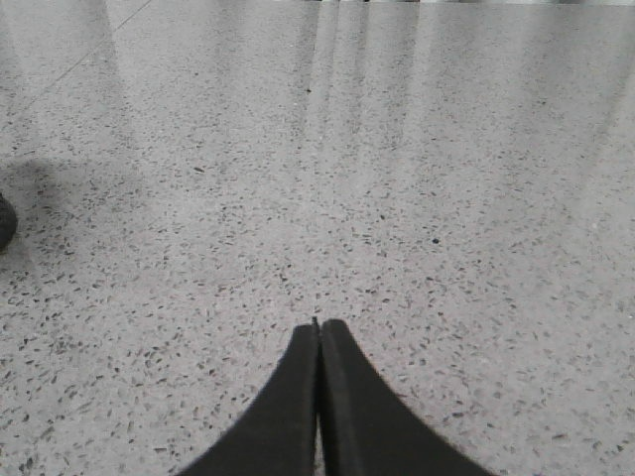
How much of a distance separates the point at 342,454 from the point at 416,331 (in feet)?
0.369

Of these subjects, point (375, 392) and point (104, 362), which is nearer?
point (375, 392)

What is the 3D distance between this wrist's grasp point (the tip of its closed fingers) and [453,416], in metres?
0.055

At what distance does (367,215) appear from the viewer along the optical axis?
0.229 m

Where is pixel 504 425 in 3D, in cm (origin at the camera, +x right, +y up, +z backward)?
(5.4, -5.9, -14.5)

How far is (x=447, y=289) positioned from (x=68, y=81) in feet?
1.034

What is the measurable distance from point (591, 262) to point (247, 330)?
0.472 feet

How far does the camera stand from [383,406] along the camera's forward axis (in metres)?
0.077

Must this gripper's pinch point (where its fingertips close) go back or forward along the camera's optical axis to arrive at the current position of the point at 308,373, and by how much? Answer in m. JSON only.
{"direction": "back", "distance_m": 0.028}

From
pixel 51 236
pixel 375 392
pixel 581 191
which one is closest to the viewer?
pixel 375 392

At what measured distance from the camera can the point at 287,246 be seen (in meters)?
0.210

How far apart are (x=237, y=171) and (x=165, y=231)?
0.193 ft

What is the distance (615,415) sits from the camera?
148 millimetres

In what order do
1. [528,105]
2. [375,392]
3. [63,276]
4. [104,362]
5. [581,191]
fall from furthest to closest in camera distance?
1. [528,105]
2. [581,191]
3. [63,276]
4. [104,362]
5. [375,392]

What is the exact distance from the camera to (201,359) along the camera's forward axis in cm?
16.2

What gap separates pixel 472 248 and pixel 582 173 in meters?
0.098

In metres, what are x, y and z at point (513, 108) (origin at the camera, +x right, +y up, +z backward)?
(0.129, 0.080, -0.328)

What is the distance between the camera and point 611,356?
165 mm

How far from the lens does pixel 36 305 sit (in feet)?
0.594

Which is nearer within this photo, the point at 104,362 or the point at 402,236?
the point at 104,362

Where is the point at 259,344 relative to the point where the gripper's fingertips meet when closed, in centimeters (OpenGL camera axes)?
(-2.2, -0.8, -5.0)

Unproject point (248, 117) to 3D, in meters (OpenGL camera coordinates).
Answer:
(-0.047, 0.071, -0.313)

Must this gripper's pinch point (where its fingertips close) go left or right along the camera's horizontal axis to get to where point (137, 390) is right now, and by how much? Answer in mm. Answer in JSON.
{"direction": "left", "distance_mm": 58}

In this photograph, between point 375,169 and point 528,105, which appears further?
point 528,105

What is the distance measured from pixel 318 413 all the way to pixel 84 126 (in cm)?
27.5

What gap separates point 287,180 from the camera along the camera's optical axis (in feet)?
0.831

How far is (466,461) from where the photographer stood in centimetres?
6.2
